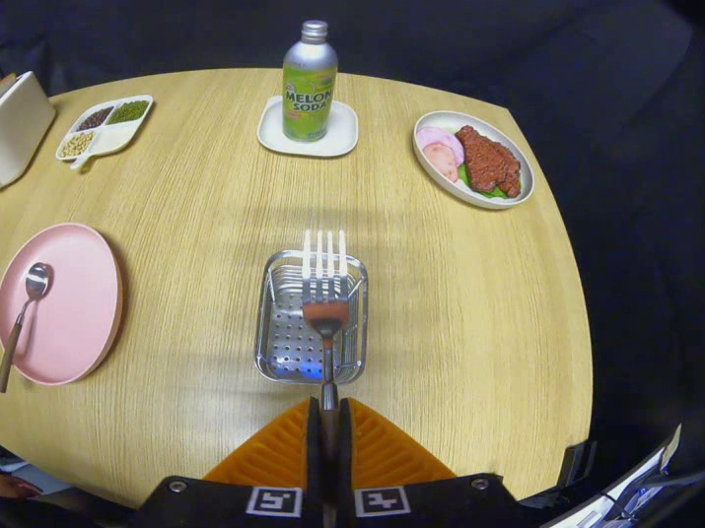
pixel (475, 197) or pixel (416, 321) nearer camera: pixel (416, 321)
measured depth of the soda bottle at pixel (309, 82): 302 millimeters
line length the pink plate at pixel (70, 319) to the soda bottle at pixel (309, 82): 407 millimeters
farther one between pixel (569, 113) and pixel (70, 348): pixel (569, 113)
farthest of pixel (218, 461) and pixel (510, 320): pixel (510, 320)
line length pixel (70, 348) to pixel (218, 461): 214 millimeters
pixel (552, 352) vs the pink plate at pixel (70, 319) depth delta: 84 millimeters
